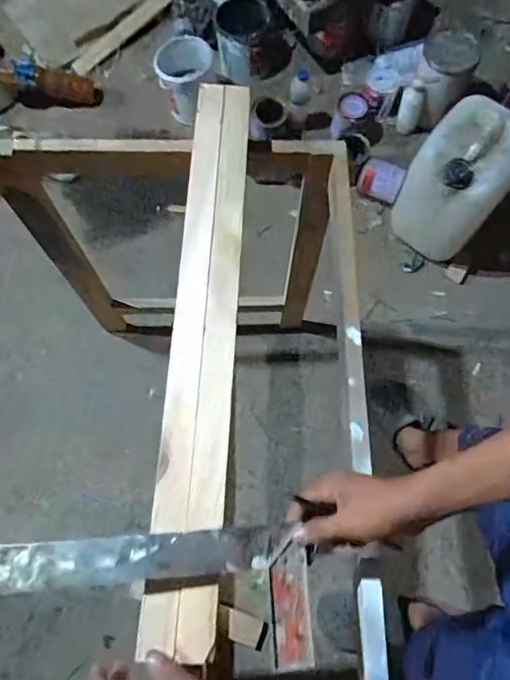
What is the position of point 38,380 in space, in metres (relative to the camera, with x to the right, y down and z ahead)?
(-0.642, 0.120, 1.501)

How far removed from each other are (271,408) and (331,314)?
333 mm

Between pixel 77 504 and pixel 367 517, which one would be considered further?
pixel 77 504

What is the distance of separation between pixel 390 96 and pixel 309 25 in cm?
41.1

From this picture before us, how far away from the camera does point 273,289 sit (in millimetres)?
1668

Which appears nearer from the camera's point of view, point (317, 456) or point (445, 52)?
point (317, 456)

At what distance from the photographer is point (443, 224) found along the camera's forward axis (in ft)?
4.272

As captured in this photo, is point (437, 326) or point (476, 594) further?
point (437, 326)

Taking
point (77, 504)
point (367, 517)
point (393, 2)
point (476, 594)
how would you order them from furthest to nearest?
point (393, 2)
point (77, 504)
point (476, 594)
point (367, 517)

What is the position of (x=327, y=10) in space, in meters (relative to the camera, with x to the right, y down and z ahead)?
(0.245, -1.104, 1.644)

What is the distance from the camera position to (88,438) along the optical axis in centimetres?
139.4

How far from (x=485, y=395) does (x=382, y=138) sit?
94.9 cm

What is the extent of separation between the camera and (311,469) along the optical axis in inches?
53.05

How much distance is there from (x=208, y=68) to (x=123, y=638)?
1709 millimetres

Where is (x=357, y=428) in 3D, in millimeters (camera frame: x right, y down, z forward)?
(130, 112, 622)

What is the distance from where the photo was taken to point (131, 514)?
4.314ft

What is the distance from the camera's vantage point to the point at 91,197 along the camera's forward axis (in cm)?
157.1

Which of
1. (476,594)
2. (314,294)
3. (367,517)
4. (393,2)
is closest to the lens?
(367,517)

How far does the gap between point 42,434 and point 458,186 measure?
1.310 m

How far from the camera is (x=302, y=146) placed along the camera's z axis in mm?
757

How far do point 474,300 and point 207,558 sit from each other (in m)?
1.292

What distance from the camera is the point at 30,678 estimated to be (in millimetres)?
1190

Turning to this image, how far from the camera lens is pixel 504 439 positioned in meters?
0.407
